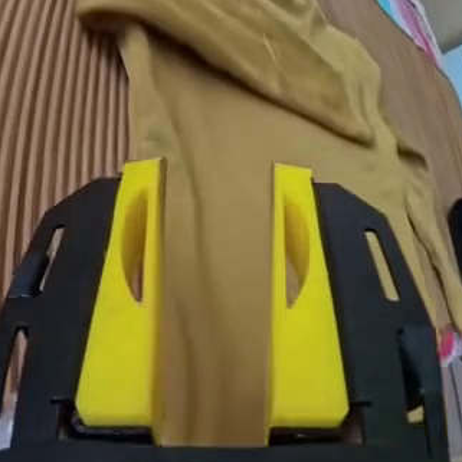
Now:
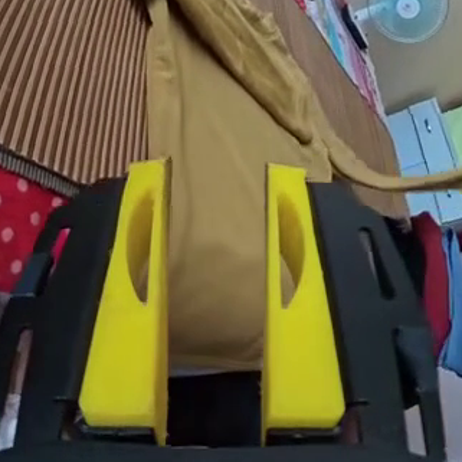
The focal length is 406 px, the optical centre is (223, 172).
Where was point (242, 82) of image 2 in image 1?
[281, 106]
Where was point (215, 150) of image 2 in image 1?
[255, 236]
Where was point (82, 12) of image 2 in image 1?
[11, 102]
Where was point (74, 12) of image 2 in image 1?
out of view
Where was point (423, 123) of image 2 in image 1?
out of view
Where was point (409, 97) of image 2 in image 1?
out of view
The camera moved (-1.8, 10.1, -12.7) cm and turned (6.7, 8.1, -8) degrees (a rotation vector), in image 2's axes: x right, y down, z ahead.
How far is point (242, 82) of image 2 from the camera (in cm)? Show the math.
Match in image 1: (281, 106)
Lens distortion: small
Without the rotation = (281, 106) rotated by (-6.7, -8.1, 8) degrees = (228, 159)
Parallax in y = 159 − 82 = 77 px
Pixels from centre = 159 − 172 = -13 px
Depth = (focal length × move down − pixels from centre × move ahead) / parallax = (406 × 10.1 − (-13) × (-12.7)) / 77 = (4100.6 − 165.1) / 77 = 3935.5 / 77 = 51.1 cm
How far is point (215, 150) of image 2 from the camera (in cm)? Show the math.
Match in image 1: (255, 236)
Lens distortion: small
Without the rotation = (255, 236) rotated by (-6.7, -8.1, 8) degrees = (185, 286)
Parallax in y = 286 − 150 = 136 px
Pixels from centre = 286 − 172 = 114 px
Depth = (focal length × move down − pixels from centre × move ahead) / parallax = (406 × 10.1 − 114 × (-12.7)) / 136 = (4100.6 − (-1447.8)) / 136 = 5548.4 / 136 = 40.8 cm
